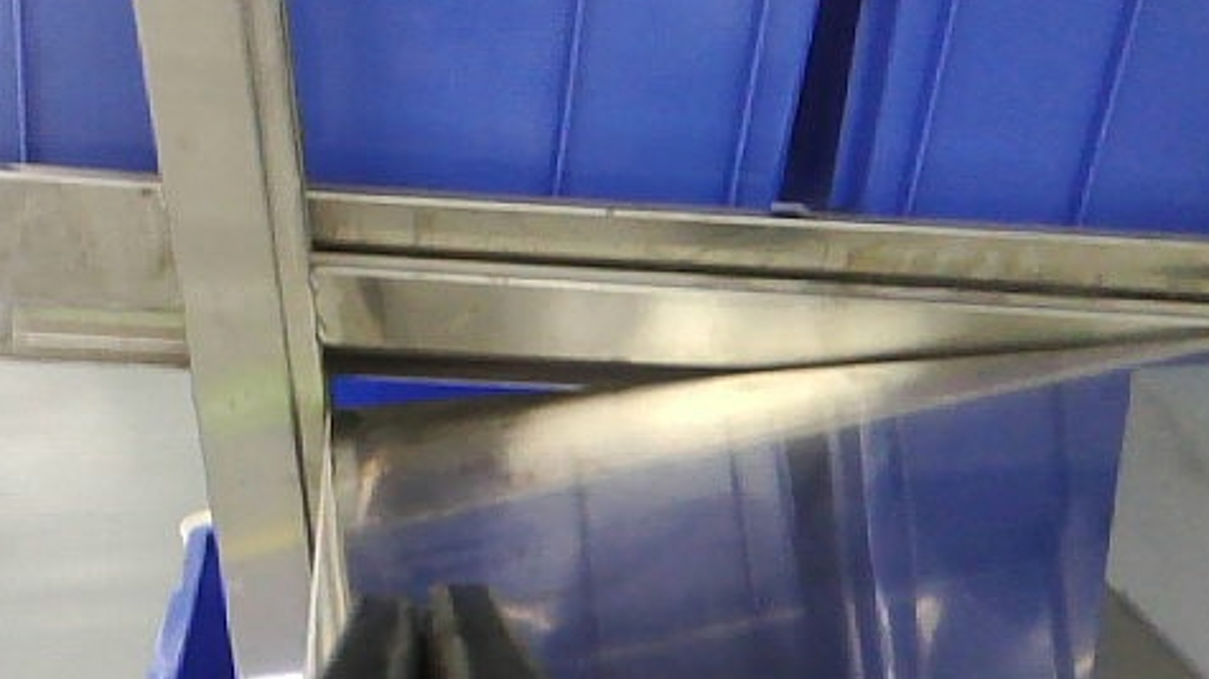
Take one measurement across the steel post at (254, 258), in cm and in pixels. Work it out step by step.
Physical size ~ 6.5 cm
Edge pixels: (176, 267), (308, 252)
Size in pixels = sqrt((308 - 176)**2 + (267 - 252)**2) = 133 px
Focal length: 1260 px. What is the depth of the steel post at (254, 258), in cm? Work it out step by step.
Depth = focal length * physical size / size in pixels = 1260 * 6.5 / 133 = 61.6 cm
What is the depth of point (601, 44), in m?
0.667
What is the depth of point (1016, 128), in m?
0.693
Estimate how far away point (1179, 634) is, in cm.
39.0
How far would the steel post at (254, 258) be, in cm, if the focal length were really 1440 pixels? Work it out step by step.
Depth = focal length * physical size / size in pixels = 1440 * 6.5 / 133 = 70.4 cm
